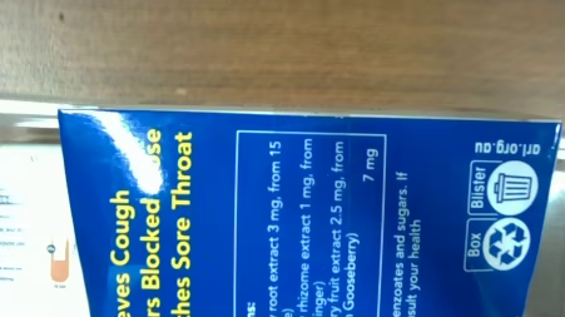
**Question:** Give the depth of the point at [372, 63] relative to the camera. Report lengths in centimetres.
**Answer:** 20.2

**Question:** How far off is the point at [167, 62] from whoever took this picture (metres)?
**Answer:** 0.199

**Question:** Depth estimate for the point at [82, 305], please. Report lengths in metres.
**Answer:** 0.143

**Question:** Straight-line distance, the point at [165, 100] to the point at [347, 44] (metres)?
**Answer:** 0.092

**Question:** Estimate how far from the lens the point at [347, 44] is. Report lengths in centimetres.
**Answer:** 20.2

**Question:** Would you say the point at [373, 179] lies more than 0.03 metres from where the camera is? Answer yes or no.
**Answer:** Yes

